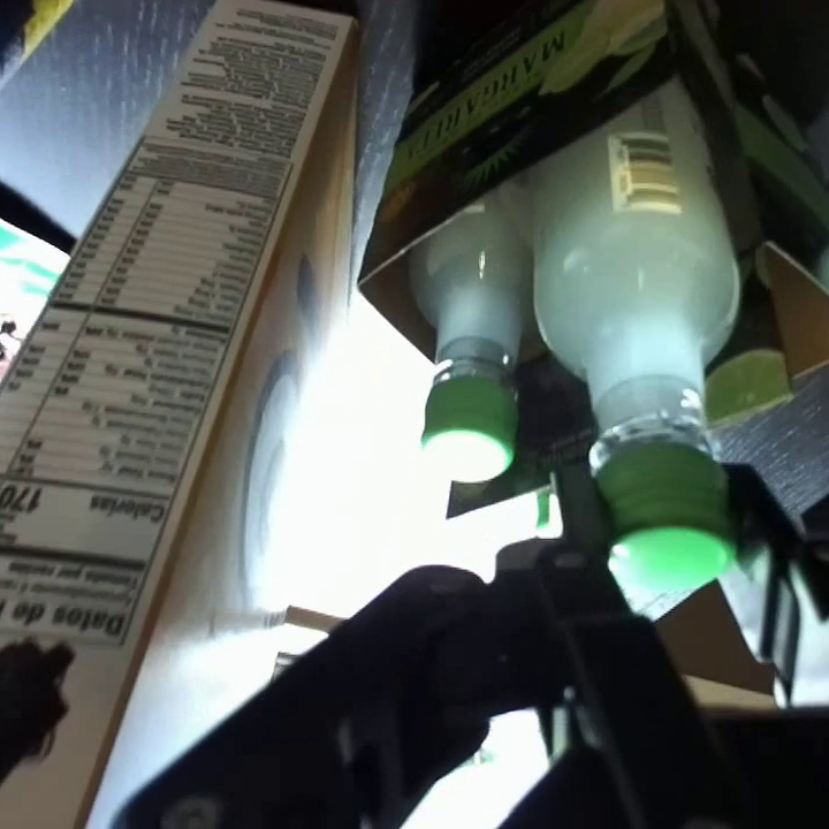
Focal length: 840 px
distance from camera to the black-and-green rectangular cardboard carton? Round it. The depth of the black-and-green rectangular cardboard carton is 10 in.
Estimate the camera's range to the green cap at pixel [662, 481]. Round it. The camera sees the green cap at pixel [662, 481] at a depth of 6 in.
